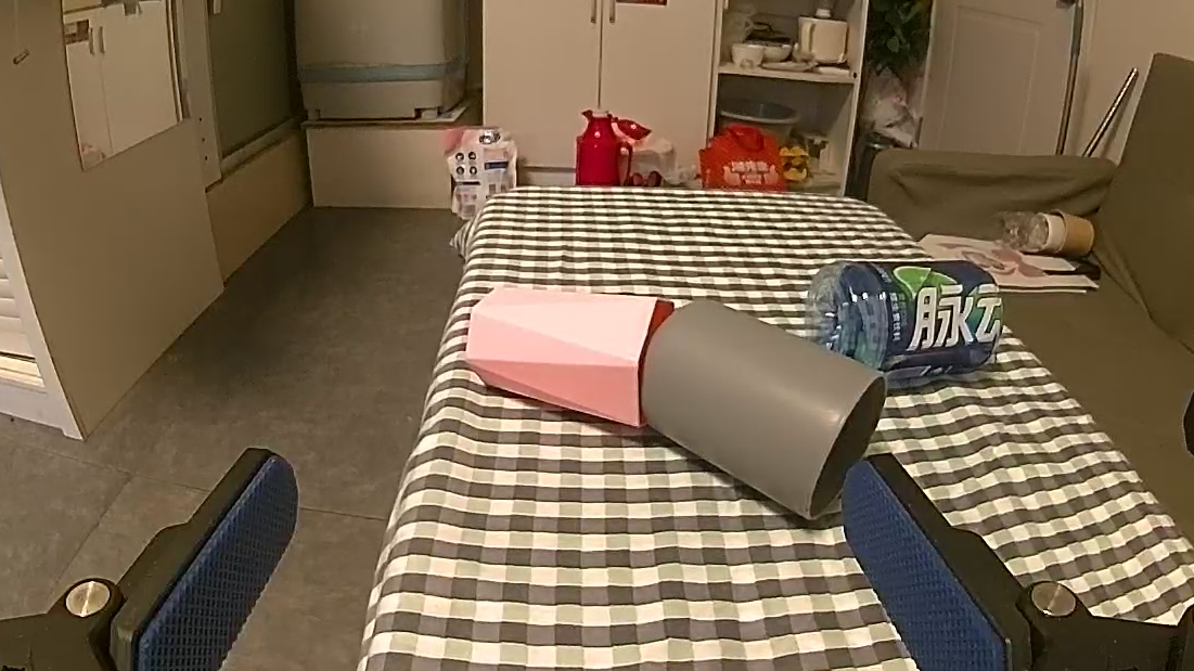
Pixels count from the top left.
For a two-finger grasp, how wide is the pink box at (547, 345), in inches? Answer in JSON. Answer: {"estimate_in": 2.2}
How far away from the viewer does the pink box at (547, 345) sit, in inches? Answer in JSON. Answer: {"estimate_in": 12.4}
